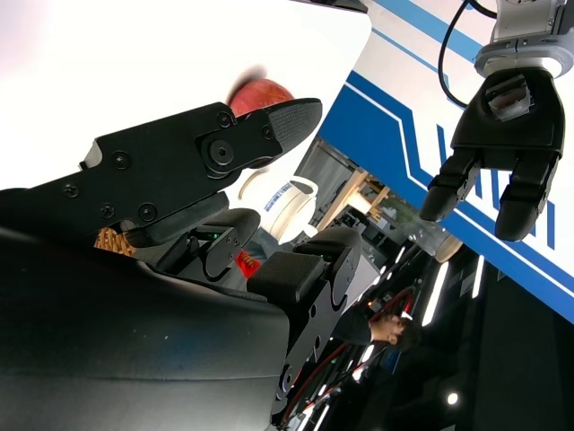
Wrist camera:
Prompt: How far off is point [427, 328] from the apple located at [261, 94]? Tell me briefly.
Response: Roughly 12.2 ft.

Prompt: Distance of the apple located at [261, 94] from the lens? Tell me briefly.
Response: About 1.2 ft.

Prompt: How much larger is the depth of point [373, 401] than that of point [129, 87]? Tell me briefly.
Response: Point [373, 401] sits 10.3 ft further back.

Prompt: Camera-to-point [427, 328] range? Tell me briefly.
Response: 11.7 ft or so.

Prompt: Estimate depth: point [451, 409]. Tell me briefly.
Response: 8.6 ft or so.

